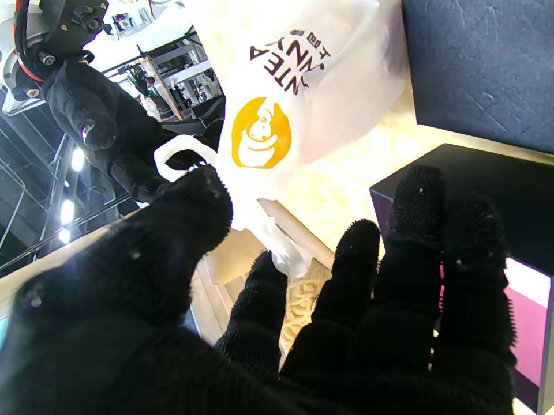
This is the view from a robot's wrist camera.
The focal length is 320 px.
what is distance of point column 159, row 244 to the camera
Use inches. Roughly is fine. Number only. 3
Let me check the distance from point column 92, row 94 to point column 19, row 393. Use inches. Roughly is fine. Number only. 11
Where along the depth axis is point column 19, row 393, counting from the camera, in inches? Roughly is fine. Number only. 2
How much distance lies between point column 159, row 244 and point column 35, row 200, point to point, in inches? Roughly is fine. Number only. 210
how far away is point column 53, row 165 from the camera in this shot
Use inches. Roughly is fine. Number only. 177
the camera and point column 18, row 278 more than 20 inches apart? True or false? True
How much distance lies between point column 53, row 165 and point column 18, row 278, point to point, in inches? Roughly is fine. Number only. 166
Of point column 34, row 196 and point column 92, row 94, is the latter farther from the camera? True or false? False
